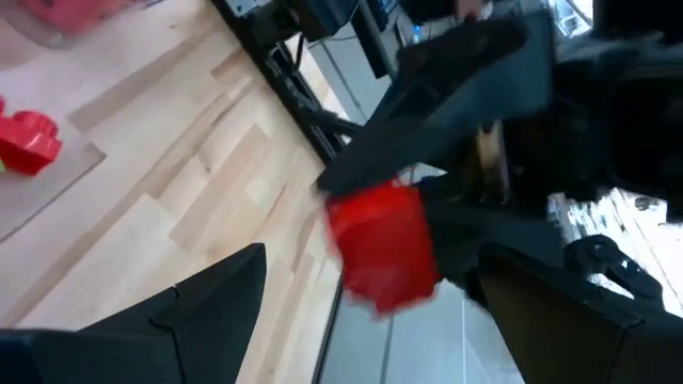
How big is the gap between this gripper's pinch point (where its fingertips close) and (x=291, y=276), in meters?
0.39

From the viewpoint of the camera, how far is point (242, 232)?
423 millimetres

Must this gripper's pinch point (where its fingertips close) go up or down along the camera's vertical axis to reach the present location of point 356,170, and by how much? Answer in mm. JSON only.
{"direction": "up", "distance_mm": 26}

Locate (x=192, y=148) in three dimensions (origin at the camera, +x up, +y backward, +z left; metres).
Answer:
(0.052, -0.389, 0.171)

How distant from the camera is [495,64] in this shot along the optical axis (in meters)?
0.10

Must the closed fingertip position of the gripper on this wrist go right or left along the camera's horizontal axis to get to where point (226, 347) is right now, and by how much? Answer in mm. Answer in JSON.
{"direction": "left", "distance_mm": 37}

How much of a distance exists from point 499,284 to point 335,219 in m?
0.05

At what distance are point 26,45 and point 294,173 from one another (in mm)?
331

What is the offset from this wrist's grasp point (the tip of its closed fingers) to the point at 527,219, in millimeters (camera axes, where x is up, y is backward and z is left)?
(10, -16, -57)

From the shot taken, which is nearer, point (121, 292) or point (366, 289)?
point (366, 289)

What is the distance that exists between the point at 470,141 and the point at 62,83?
1.093 ft

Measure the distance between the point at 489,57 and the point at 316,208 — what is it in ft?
1.56

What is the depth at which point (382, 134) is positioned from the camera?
10.8 cm

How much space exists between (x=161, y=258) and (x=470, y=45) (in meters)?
0.32

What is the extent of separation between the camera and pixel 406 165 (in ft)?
0.33

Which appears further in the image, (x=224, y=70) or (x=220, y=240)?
(x=224, y=70)

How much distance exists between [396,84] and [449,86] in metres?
0.02

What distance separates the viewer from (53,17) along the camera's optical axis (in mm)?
279

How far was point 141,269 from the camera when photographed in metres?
0.31

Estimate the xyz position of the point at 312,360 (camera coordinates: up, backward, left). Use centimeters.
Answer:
(-22.6, -47.2, 4.4)

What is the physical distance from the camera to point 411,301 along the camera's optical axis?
0.09 meters

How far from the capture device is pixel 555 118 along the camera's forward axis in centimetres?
13.0

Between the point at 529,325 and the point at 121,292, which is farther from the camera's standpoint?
the point at 121,292

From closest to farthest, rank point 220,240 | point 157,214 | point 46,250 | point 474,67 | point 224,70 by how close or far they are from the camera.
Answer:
point 474,67, point 46,250, point 157,214, point 220,240, point 224,70

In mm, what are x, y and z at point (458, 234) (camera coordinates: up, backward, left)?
(-14, -125, -41)

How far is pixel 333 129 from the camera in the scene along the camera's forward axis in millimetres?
575

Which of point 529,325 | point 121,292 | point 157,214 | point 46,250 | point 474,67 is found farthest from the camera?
point 157,214
